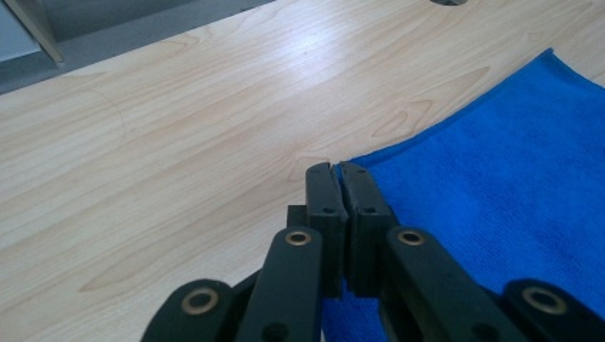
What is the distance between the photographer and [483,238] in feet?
0.589

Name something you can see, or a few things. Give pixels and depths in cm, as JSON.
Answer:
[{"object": "blue cloth", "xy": [501, 187], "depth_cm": 19.7}]

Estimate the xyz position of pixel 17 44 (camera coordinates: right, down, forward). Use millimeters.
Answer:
(-934, -414, 1009)

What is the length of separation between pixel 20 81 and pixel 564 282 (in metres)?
1.472

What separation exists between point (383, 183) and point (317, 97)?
0.086 m

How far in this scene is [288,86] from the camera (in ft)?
0.802

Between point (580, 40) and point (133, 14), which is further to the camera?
point (133, 14)

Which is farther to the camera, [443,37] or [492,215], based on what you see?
[443,37]

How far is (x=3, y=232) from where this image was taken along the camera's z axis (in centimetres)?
17.6

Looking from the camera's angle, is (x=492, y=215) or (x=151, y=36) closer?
(x=492, y=215)

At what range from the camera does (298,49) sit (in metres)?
0.270

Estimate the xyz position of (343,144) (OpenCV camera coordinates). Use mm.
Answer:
(28, -18, 214)

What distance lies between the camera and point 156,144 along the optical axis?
211 millimetres

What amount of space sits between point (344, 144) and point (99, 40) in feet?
4.528

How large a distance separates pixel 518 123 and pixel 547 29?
0.470 ft

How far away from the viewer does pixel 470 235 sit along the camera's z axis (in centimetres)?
18.0

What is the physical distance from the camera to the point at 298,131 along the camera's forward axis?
219 mm

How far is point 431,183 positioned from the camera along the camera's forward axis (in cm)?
19.7
